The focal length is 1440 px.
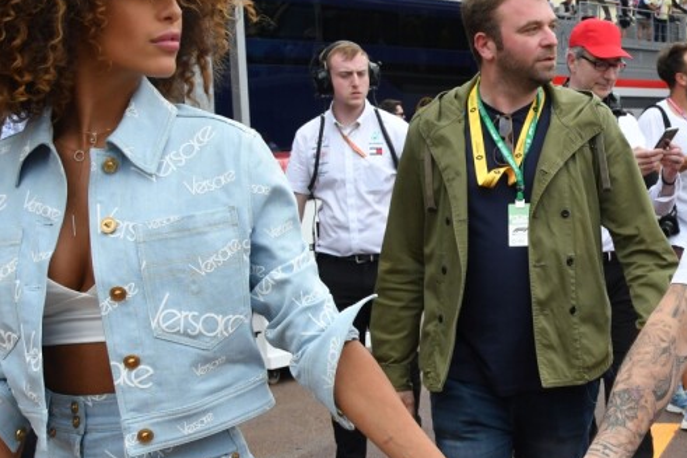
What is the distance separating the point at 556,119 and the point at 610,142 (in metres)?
0.20

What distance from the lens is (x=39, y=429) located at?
2518 millimetres

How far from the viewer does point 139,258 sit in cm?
242

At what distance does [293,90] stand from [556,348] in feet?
49.4

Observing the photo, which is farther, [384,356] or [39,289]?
[384,356]

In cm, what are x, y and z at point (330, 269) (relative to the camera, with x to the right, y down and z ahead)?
(-6, 20, 721)

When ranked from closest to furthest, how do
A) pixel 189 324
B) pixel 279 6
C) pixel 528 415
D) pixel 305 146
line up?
1. pixel 189 324
2. pixel 528 415
3. pixel 305 146
4. pixel 279 6

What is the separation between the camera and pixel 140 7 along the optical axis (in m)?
2.53

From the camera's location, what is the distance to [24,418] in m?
2.65

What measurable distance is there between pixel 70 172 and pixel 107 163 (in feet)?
0.37

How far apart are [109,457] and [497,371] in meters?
1.79

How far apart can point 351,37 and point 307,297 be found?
1790 cm

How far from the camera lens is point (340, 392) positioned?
8.08 ft

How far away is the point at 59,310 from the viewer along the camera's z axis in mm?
2494

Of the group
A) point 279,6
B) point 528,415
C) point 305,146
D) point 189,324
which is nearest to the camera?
point 189,324

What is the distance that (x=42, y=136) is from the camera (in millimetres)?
2566

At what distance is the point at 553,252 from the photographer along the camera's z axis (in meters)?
4.06

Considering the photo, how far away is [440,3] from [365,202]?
14938 mm

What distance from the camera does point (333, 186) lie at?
7156 millimetres

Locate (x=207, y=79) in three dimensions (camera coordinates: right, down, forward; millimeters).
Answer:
(-259, -287, 2828)

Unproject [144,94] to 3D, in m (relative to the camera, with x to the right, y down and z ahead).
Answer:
(-0.35, -0.23, 2.59)

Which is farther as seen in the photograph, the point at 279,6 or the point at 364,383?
the point at 279,6

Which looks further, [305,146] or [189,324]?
[305,146]
